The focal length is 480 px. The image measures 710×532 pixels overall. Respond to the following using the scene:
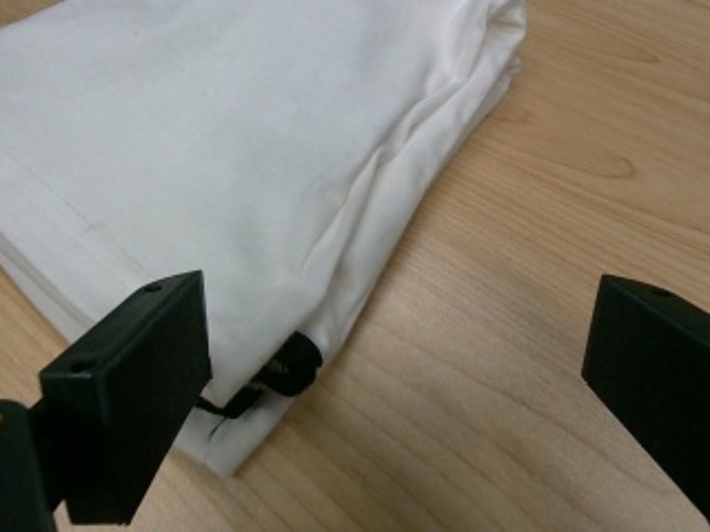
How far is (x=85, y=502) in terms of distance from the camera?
2.64 inches

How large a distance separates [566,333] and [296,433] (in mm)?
83

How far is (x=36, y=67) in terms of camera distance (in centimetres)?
16.3

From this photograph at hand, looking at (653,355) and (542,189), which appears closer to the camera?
(653,355)

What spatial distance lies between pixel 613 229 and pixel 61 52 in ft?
0.649

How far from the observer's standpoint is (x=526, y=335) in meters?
0.140

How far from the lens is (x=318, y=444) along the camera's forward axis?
0.417ft

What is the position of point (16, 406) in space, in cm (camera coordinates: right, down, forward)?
(-4.4, 1.8, 6.2)

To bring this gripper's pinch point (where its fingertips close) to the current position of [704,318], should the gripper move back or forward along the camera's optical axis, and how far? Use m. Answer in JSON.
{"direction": "back", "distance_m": 0.035}

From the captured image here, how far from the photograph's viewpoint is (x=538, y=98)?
0.191 m

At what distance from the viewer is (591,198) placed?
165 mm

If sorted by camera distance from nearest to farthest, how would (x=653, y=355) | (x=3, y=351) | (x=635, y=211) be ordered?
(x=653, y=355) < (x=3, y=351) < (x=635, y=211)

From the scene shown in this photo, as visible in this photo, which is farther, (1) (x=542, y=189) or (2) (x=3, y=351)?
(1) (x=542, y=189)

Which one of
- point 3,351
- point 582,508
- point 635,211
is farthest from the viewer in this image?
point 635,211

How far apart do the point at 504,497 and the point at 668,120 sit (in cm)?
15.3

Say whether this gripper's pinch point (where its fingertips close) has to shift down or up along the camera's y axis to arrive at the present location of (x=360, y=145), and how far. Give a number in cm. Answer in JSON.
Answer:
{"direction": "up", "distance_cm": 4.6}

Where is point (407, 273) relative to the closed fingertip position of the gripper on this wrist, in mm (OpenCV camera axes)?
(8, -6, 38)

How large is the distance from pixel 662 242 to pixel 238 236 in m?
0.134

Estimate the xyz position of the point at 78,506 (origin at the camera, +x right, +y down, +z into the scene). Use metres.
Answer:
(-0.039, 0.034, 0.067)

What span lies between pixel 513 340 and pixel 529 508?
0.144 ft

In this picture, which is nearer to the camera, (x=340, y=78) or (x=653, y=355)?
(x=653, y=355)

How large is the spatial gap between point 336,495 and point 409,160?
0.099m

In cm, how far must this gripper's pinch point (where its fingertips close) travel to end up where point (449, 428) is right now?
4.2

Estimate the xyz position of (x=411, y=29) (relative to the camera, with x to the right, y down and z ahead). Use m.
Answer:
(0.020, -0.085, 0.172)

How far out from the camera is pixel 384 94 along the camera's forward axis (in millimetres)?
157

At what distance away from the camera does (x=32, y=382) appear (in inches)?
5.36

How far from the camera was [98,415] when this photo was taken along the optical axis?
0.208 feet
